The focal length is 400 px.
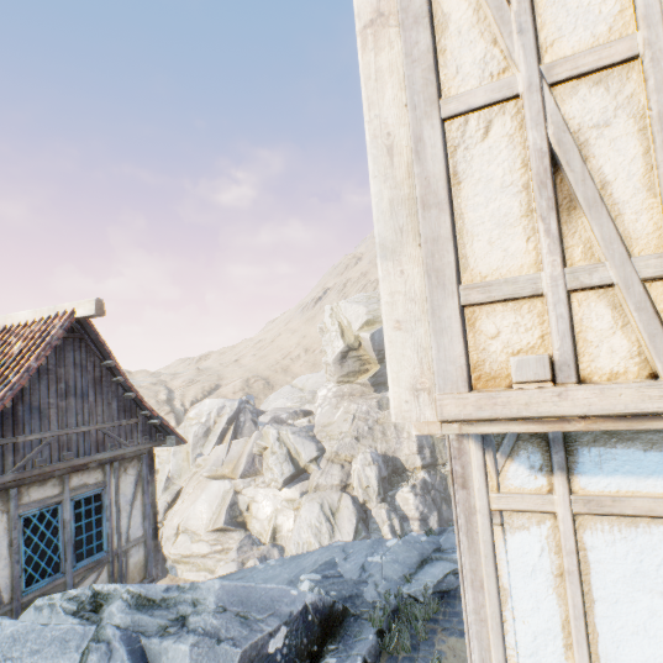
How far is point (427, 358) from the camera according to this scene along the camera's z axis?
1.91 m

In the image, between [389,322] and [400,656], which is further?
[400,656]

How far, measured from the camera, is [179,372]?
245 feet

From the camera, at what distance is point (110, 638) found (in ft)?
15.4

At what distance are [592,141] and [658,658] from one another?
253cm

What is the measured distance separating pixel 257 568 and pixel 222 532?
22.2 m

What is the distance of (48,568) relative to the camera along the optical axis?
7.10 metres

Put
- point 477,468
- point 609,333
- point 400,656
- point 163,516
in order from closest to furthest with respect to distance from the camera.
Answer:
point 609,333 < point 477,468 < point 400,656 < point 163,516

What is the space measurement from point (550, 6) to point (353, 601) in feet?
26.8

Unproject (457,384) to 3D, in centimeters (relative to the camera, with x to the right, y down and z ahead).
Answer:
(58, 25, 177)

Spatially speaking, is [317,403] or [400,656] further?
[317,403]

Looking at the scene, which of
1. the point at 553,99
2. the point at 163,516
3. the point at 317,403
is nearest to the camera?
the point at 553,99

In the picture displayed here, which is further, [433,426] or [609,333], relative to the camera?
[433,426]

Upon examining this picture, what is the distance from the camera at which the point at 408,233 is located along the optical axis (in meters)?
2.01

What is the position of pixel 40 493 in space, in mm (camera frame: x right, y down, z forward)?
(-5084, 2863, 7168)

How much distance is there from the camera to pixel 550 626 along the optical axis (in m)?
2.04

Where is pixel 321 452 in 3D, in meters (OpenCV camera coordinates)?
(-0.69, 9.94, 31.91)

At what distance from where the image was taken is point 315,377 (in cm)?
4751

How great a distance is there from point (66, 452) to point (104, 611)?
123 inches

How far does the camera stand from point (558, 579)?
6.69 ft

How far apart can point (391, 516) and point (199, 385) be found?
39669 millimetres

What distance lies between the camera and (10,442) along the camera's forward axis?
6701 mm

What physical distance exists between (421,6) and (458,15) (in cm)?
19
